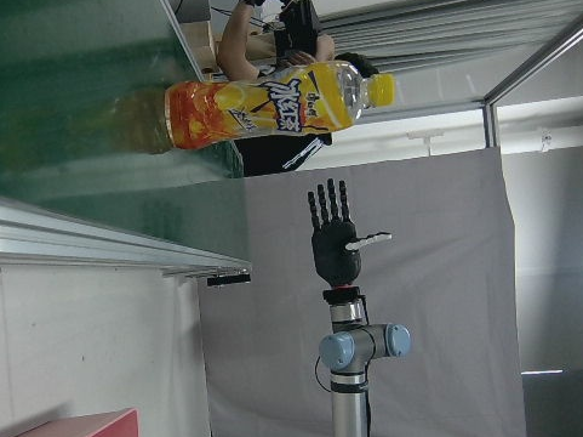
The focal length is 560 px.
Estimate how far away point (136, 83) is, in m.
0.438
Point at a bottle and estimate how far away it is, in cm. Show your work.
Pixel: (315, 98)
Edges: (276, 74), (284, 133)
Size in the image = sqrt((284 - 276)^2 + (133 - 74)^2) = 60 px
True size: about 5.4 cm
Depth = focal length * true size / size in the image = 560 * 5.4 / 60 = 50.4 cm
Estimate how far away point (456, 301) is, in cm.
164.4
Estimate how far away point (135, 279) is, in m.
1.086
